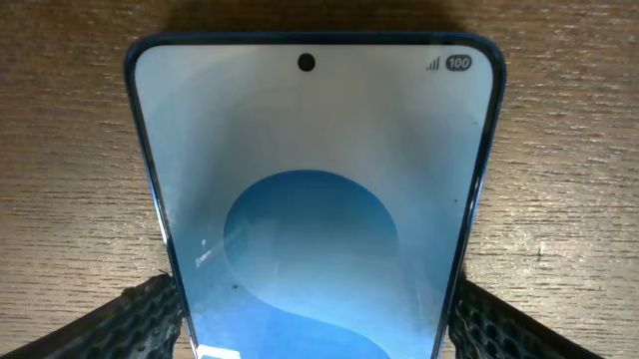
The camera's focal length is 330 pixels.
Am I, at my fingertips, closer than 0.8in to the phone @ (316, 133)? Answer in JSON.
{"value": false}
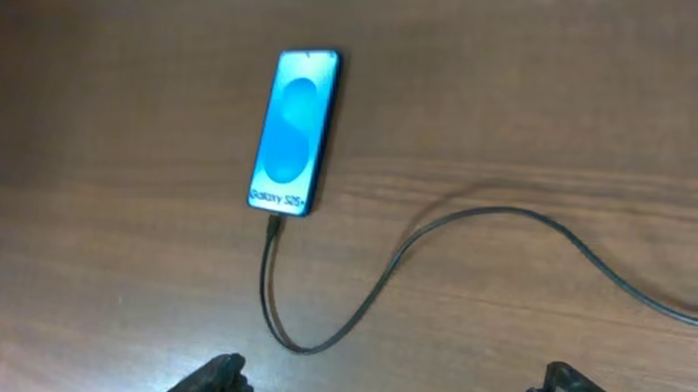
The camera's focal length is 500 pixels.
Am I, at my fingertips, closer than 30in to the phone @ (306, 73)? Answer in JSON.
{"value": true}
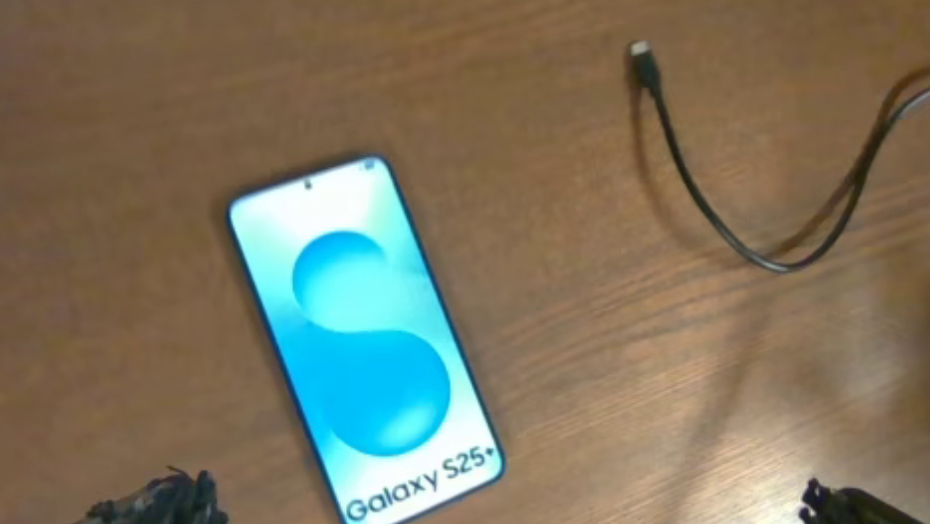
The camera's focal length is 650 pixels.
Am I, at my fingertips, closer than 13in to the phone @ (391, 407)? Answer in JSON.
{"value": true}
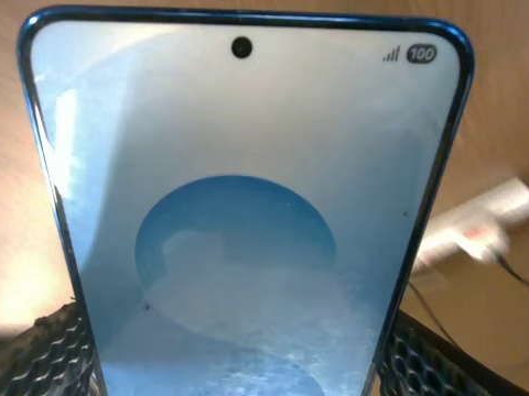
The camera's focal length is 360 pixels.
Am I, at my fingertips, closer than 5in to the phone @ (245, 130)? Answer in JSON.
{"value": true}
